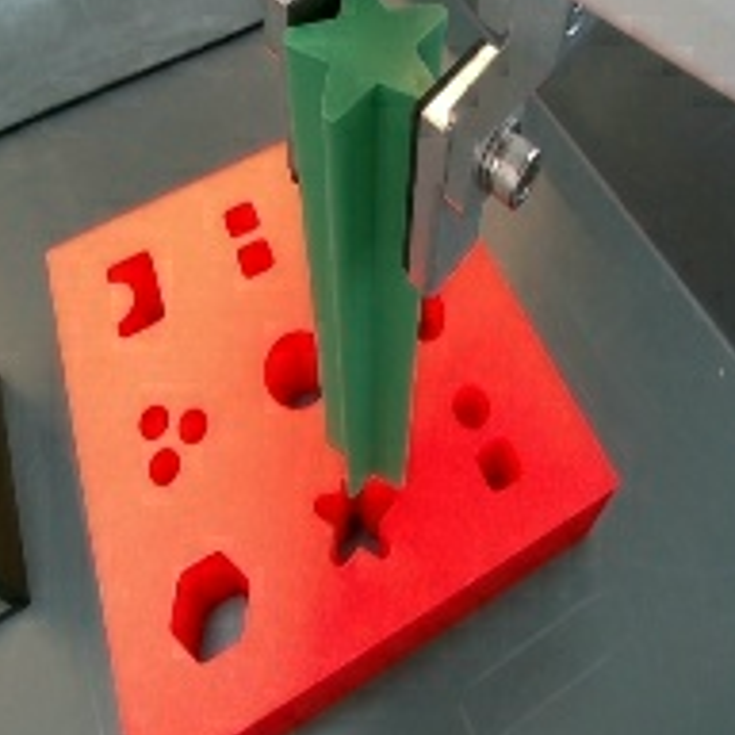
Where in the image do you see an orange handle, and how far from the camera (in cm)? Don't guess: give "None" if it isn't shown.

None

By what amount is the red block at pixel 254,373 deeper than the surface at 315,24? Roughly is fine. Don't guess: give "None" if it isn't shown.

18 cm

Locate the rod with one point. Don't guess: give "None" if it isn't shown.

357,258

